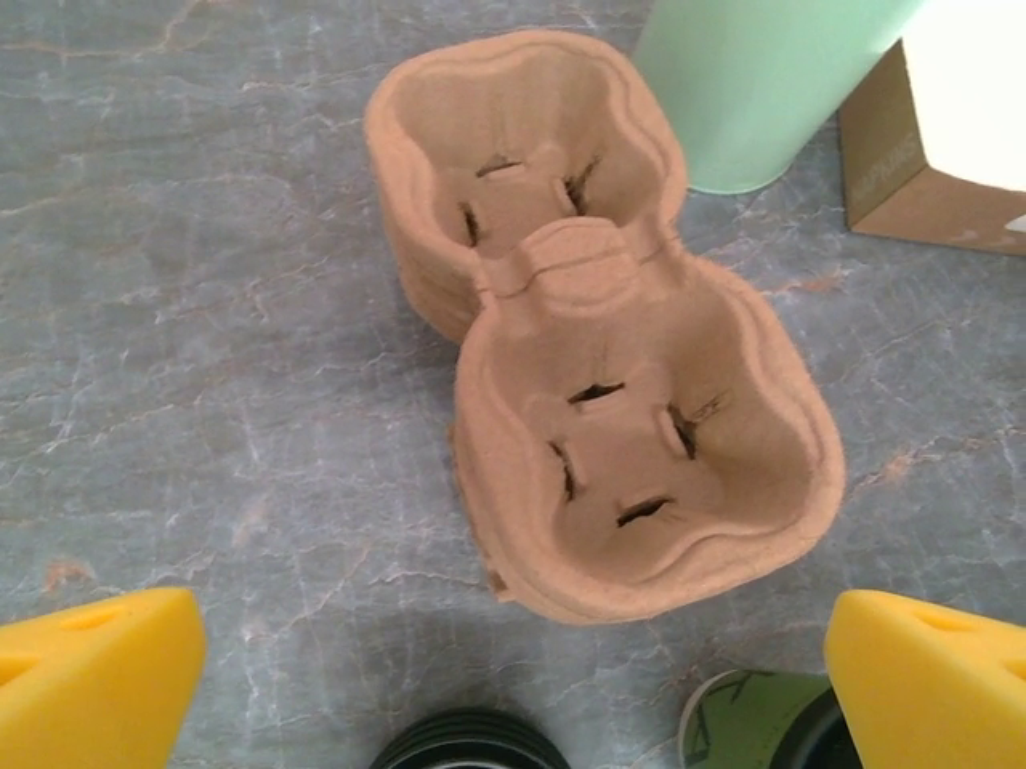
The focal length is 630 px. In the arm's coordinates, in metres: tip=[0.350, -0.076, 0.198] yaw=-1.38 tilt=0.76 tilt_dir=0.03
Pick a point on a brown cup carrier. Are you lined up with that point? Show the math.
Brown cup carrier: pixel (646, 444)
Spot straight below the gripper: (454, 591)
Offset right in the picture ≈ 0.064 m
Offset up in the picture ≈ 0.051 m
Picture right, in the arm's axes = (cos(yaw), sin(yaw)) = (cos(-1.38), sin(-1.38)) = (0.190, -0.982)
Picture up, in the arm's axes = (-sin(yaw), cos(yaw)) = (0.982, 0.190)
Move = offset right × picture right + offset up × picture up = 0.064 × (0.190, -0.982) + 0.051 × (0.982, 0.190) = (0.062, -0.053) m
Goal = tip + move = (0.350, -0.076) + (0.062, -0.053) = (0.412, -0.129) m
Length of the move = √(0.062² + (-0.053)²) = 0.082 m
Lined up (within 0.02 m)? 0.082 ≥ 0.02, so no
